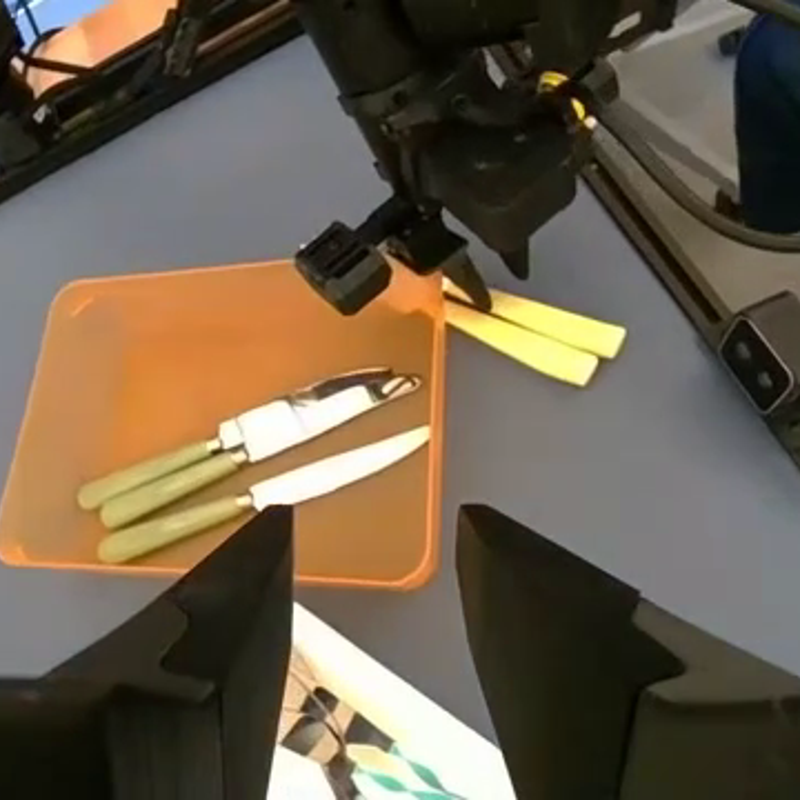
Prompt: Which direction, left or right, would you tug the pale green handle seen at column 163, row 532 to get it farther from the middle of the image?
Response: left

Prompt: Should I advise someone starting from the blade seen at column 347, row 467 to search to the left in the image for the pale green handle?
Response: yes

